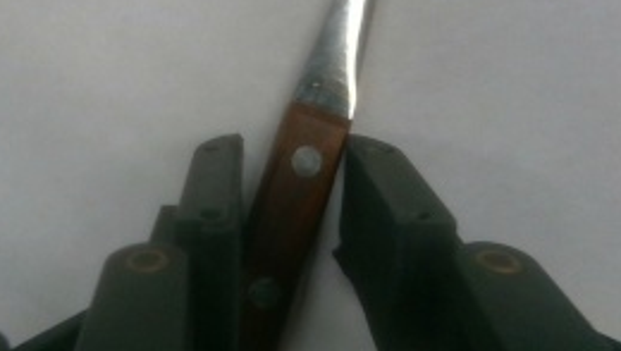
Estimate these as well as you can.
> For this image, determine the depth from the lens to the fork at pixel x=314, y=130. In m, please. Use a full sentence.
The fork at pixel x=314, y=130 appears at a camera distance of 0.089 metres.
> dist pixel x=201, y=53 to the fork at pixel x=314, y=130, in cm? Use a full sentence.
The actual distance between pixel x=201, y=53 and the fork at pixel x=314, y=130 is close to 3.4 centimetres.
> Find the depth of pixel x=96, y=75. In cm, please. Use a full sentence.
The depth of pixel x=96, y=75 is 10.4 centimetres.
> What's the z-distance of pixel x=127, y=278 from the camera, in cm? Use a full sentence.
The estimated depth of pixel x=127, y=278 from the camera is 6.3 centimetres.
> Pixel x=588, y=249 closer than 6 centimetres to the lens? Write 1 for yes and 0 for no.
0
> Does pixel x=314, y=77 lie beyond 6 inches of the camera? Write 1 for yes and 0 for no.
0
